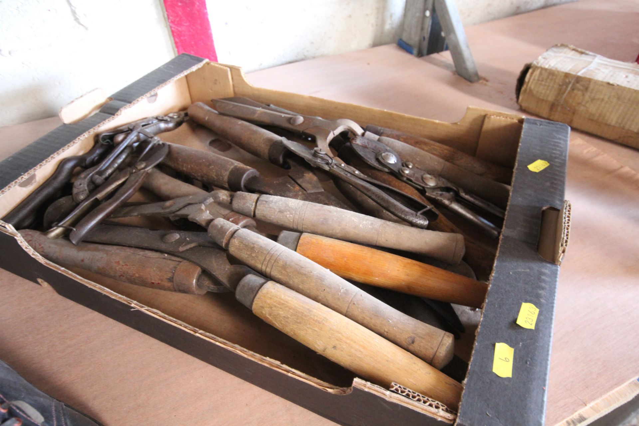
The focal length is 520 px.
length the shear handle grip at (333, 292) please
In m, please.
0.180 m
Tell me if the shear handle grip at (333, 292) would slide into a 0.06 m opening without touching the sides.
Yes
